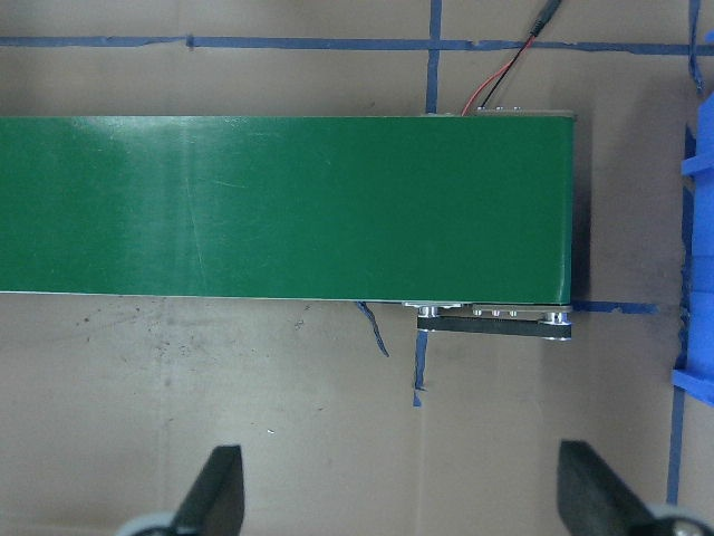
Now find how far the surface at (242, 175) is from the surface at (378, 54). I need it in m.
0.18 m
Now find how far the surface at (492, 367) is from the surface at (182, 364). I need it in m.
0.30 m
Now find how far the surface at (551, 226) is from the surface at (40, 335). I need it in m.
0.49 m
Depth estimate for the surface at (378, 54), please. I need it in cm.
48 cm
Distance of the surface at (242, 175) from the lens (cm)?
42 cm
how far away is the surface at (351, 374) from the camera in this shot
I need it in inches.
20 in
